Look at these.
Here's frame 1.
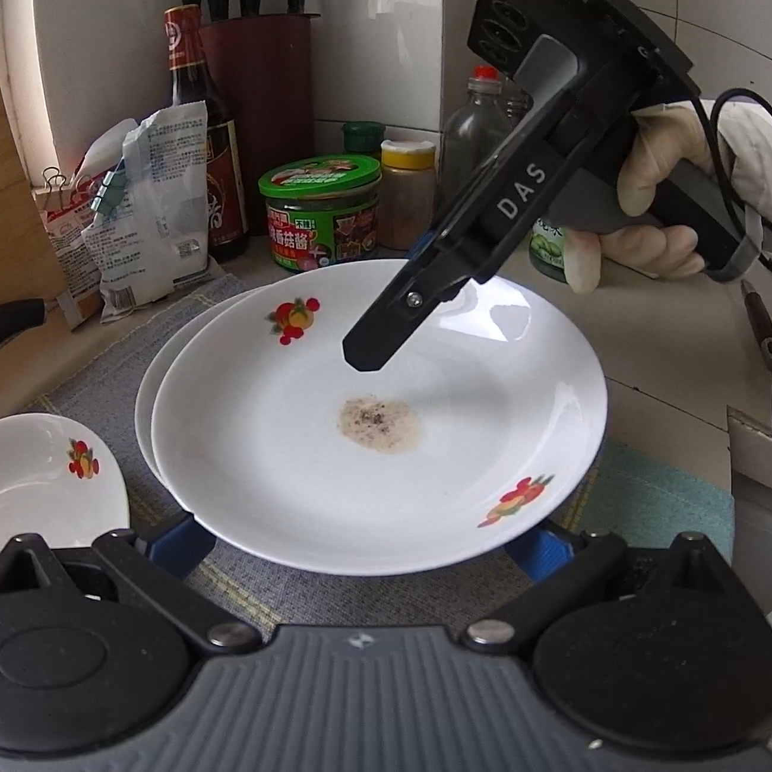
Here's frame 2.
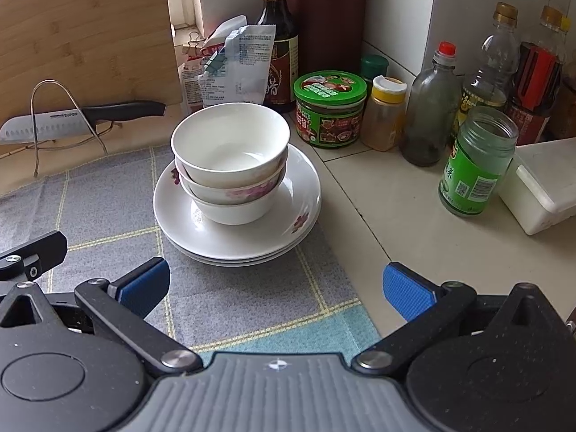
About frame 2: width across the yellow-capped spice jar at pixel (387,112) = 54 mm
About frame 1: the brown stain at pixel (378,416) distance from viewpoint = 181 mm
